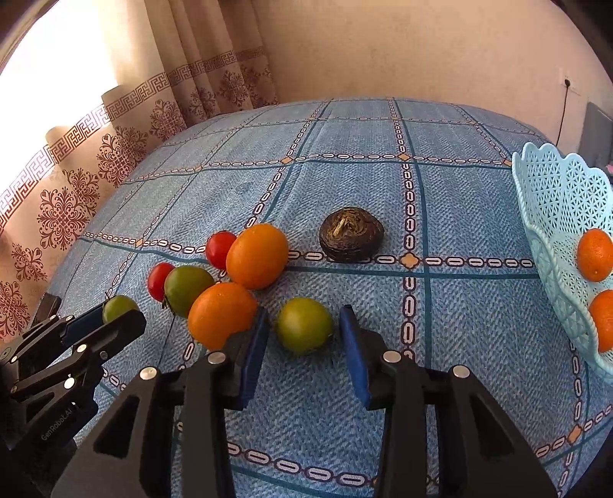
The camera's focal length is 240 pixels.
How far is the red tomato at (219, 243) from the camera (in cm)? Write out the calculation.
Physical size ~ 2.5 cm
Opposite edges: (212, 265), (224, 231)
Apparent size = sqrt((224 - 212)**2 + (265 - 231)**2) = 36 px
Depth = focal length * physical size / apparent size = 240 * 2.5 / 36 = 16.7 cm
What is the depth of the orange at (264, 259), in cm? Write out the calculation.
Physical size ~ 3.4 cm
Opposite edges: (233, 243), (283, 269)
Apparent size = sqrt((283 - 233)**2 + (269 - 243)**2) = 56 px
Depth = focal length * physical size / apparent size = 240 * 3.4 / 56 = 14.6 cm
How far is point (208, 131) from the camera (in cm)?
38.4
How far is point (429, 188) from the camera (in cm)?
17.8
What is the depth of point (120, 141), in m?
0.36
